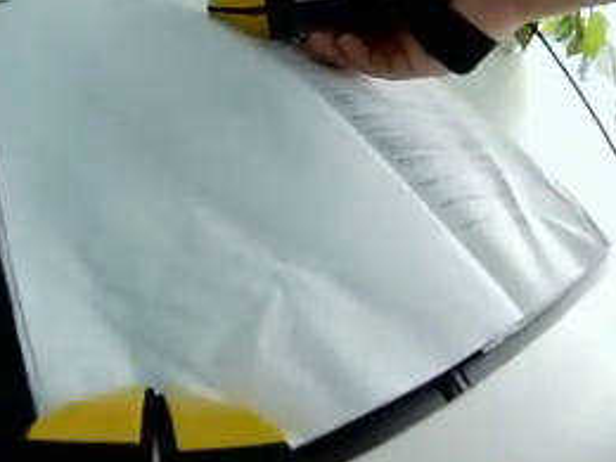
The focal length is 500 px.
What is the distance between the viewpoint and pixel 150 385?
0.124 m

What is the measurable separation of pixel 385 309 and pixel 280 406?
0.059 meters

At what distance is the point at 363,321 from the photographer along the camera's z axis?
0.172 meters

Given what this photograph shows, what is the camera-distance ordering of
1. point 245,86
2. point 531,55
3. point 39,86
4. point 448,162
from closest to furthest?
point 39,86
point 245,86
point 448,162
point 531,55

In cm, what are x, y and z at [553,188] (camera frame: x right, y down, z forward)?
(18.3, -2.4, 33.5)

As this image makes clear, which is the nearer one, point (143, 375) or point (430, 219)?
point (143, 375)

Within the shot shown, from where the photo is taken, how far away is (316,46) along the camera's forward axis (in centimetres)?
32.3

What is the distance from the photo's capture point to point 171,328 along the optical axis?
5.51 inches

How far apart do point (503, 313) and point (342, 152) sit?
11.1cm

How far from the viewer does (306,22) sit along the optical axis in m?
0.318

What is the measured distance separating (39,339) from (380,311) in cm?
11.4

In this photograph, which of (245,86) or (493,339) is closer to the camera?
(493,339)

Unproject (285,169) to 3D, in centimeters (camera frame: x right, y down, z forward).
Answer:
(-1.0, -2.7, 22.0)

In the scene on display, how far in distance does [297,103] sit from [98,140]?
12.0 centimetres

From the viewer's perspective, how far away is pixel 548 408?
0.188 m

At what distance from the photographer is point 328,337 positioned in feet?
0.527

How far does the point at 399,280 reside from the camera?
0.194m

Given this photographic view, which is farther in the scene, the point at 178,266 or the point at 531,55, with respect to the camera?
the point at 531,55

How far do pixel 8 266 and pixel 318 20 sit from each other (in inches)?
10.14

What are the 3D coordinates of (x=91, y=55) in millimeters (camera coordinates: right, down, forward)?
(-115, -95, 239)

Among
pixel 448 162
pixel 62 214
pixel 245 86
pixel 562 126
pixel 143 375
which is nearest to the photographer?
pixel 143 375

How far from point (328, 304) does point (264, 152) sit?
0.278ft

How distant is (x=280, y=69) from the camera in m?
0.296
